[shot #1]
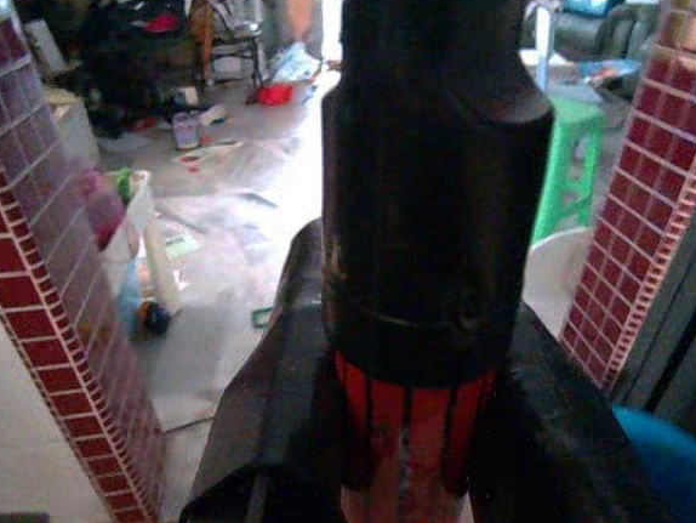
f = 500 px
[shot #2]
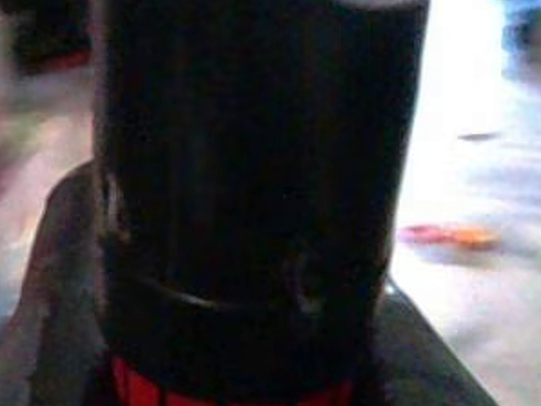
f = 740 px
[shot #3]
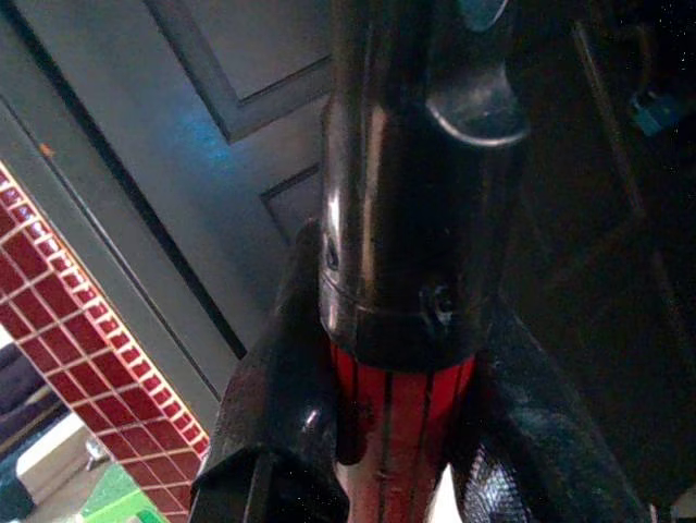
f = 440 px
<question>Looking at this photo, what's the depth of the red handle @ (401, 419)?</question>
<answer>6.2 centimetres or so.</answer>
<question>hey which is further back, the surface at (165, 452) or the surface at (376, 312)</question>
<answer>The surface at (165, 452) is the more distant one.</answer>
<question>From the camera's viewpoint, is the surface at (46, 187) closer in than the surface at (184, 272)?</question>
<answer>Yes</answer>
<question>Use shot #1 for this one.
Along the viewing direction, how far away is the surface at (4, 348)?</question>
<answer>65.7 centimetres.</answer>
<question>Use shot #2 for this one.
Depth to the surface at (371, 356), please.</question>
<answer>Looks like 6.5 centimetres.</answer>
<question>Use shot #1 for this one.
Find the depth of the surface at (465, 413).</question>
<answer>Looks like 6.2 centimetres.</answer>
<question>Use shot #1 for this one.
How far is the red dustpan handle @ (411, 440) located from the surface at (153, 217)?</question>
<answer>It's about 130.3 centimetres.</answer>
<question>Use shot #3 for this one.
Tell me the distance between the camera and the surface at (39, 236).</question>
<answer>About 46.1 centimetres from the camera.</answer>
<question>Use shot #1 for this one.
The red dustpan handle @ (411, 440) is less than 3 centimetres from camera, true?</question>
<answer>No</answer>
